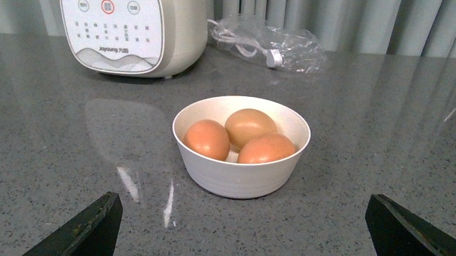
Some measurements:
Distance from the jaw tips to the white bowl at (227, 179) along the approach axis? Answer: 10.5 centimeters
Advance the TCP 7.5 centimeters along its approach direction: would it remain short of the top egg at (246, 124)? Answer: yes
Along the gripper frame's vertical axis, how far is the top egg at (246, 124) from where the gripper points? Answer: 6.3 centimeters down
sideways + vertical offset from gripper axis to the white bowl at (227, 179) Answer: 0.2 centimeters to the right, then 7.4 centimeters down
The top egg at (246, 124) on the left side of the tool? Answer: no
